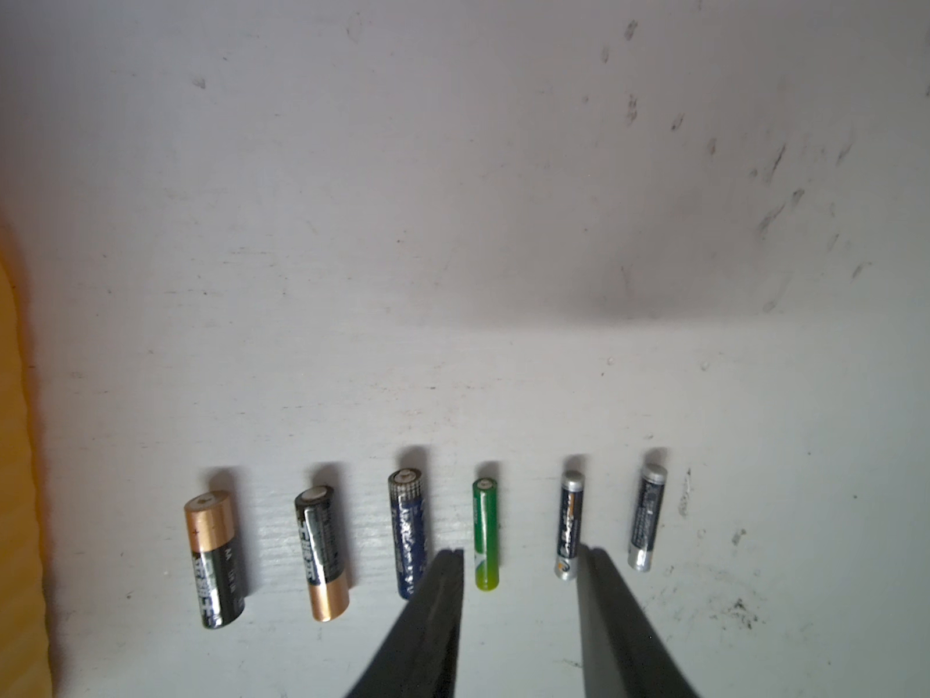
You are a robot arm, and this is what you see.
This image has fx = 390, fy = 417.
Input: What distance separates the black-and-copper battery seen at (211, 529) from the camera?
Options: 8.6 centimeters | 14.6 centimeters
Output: 14.6 centimeters
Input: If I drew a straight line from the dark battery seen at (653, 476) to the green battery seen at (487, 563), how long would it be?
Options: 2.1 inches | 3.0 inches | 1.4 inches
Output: 3.0 inches
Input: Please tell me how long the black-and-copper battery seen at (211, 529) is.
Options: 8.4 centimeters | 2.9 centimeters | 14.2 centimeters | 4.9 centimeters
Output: 4.9 centimeters
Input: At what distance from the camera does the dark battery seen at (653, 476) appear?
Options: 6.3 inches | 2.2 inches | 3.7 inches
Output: 6.3 inches
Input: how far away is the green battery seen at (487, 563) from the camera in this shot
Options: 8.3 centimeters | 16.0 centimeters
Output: 16.0 centimeters
